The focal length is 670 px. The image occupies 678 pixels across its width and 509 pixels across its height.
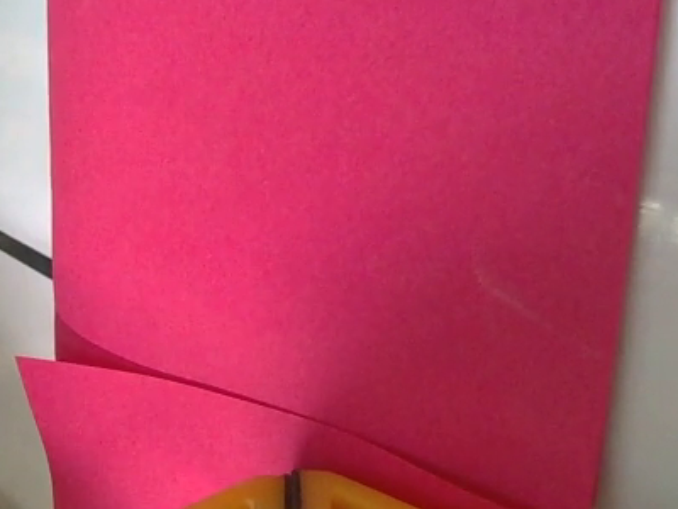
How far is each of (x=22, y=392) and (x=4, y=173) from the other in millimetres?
45

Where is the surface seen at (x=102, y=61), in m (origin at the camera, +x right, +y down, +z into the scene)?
(-0.039, -0.031, 0.106)

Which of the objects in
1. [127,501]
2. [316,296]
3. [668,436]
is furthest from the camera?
[127,501]

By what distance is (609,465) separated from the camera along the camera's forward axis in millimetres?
73

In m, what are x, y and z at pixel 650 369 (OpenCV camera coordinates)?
(0.031, 0.012, 0.070)

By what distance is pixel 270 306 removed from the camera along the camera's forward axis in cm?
9.4

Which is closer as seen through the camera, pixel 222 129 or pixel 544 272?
pixel 544 272

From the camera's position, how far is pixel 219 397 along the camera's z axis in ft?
0.332

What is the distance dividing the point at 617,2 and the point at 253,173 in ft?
0.159

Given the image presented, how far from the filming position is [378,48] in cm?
8.1

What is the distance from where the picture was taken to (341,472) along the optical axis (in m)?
0.090

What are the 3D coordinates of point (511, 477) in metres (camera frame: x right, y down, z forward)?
(0.020, 0.026, 0.078)

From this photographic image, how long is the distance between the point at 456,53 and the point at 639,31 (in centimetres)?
1.8

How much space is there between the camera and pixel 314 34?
0.086 m

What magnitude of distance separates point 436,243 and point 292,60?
0.101 feet

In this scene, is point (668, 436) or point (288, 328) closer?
point (668, 436)

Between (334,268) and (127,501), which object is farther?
(127,501)

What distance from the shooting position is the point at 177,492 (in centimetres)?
10.8

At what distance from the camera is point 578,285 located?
0.073m

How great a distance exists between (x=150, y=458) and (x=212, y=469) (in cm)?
1.4

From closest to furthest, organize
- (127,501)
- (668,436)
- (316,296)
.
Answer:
(668,436) → (316,296) → (127,501)

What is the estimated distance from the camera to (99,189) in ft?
0.361
